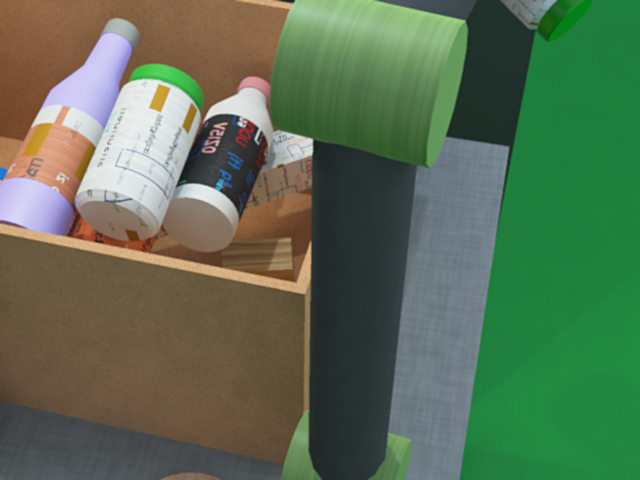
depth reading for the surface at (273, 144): 102.2 cm
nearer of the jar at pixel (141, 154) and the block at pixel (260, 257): the jar
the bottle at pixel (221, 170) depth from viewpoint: 91.8 cm
